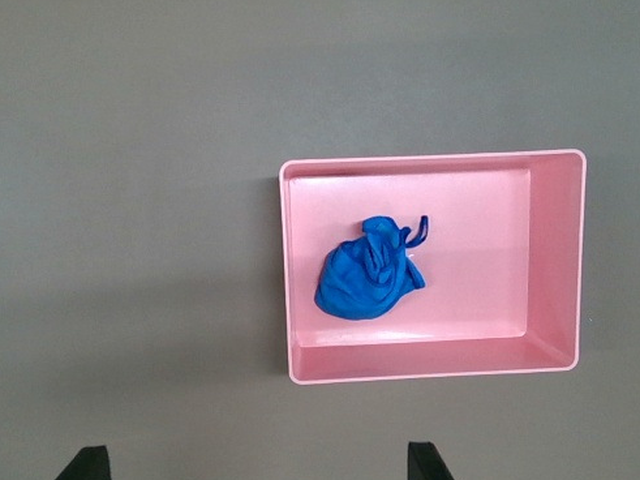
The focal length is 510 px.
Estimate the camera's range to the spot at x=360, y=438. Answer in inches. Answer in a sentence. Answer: From the lens, the spot at x=360, y=438 is about 25.9in away.
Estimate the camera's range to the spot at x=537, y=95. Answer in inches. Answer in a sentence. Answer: From the lens, the spot at x=537, y=95 is about 24.8in away.
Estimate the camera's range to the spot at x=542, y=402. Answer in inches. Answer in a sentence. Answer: From the lens, the spot at x=542, y=402 is about 26.4in away.
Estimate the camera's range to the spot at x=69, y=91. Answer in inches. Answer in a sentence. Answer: From the lens, the spot at x=69, y=91 is about 23.3in away.
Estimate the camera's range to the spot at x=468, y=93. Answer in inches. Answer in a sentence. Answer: From the lens, the spot at x=468, y=93 is about 24.6in away.
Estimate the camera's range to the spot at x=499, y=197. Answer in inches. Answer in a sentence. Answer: From the lens, the spot at x=499, y=197 is about 25.1in away.
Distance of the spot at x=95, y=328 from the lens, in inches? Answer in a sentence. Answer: Along the camera's viewing axis, the spot at x=95, y=328 is 24.5in out.
